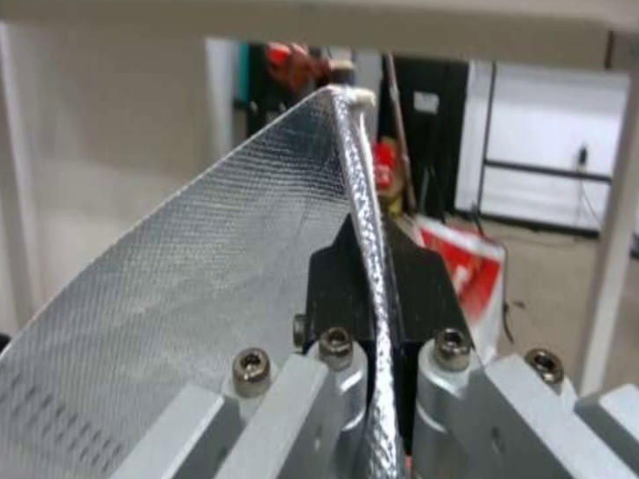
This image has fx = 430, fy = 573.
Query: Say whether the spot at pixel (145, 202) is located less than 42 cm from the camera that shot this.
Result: No
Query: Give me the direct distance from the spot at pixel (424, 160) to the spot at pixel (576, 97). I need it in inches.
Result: 38.9 in
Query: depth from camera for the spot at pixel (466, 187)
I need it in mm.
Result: 2843 mm
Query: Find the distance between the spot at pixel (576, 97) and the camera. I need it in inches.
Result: 102.3 in
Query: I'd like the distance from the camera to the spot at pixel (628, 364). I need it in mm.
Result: 1441 mm
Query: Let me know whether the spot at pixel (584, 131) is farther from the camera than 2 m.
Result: Yes
